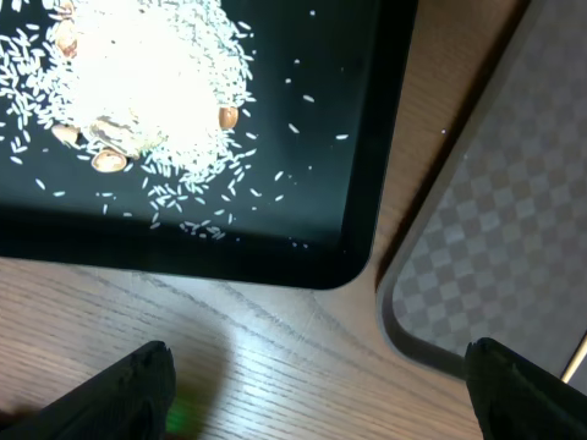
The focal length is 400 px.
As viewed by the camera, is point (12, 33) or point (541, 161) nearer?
point (12, 33)

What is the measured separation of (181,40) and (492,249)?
229 millimetres

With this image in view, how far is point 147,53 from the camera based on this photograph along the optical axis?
0.719ft

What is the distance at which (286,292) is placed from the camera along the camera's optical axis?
0.26m

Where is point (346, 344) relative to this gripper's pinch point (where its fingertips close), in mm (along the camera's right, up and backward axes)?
(32, -51, -176)

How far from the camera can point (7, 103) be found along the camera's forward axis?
22.4 centimetres

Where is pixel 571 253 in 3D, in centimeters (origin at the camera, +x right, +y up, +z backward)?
(19.1, -2.3, -25.9)

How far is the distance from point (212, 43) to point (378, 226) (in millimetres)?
145

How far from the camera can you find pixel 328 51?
0.736 feet

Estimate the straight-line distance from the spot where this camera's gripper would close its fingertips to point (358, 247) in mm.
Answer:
136

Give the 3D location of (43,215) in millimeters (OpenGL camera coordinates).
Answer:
(-146, 2, -240)

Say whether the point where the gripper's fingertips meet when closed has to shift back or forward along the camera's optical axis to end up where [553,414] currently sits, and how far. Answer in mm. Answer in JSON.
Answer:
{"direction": "back", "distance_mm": 35}

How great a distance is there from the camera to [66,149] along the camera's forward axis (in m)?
0.23

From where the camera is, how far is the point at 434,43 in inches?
8.97

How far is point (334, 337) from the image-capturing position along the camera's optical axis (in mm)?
270

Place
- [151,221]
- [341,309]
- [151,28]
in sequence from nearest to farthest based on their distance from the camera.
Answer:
[151,28] → [151,221] → [341,309]

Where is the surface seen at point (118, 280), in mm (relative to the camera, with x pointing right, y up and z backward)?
(-109, -38, -255)

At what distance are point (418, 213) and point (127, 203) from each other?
177mm

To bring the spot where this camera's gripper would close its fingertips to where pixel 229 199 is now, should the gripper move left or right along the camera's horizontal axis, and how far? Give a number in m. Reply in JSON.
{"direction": "left", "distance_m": 0.043}

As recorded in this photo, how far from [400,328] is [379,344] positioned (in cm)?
1.9

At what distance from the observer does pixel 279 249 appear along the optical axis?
0.820 ft

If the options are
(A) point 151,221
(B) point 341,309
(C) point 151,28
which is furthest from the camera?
(B) point 341,309

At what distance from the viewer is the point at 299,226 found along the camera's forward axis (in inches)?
9.75

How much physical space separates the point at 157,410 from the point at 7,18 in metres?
0.23

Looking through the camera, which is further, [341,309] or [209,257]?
[341,309]

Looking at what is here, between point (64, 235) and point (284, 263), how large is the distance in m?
0.13

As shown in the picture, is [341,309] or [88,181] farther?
[341,309]
